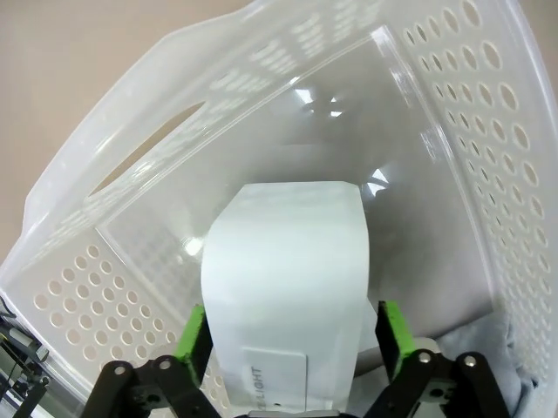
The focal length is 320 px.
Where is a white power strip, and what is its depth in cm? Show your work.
Pixel: (284, 261)
Endpoints: (202, 297), (366, 297)
Size in pixels = 366 - 202 = 164 px
Real size ≈ 4.7 cm
Distance from the camera = focal length × real size / size in pixels = 320 × 4.7 / 164 = 9.2 cm
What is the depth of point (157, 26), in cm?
12.4
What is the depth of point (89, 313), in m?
0.142
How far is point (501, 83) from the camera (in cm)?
6.2
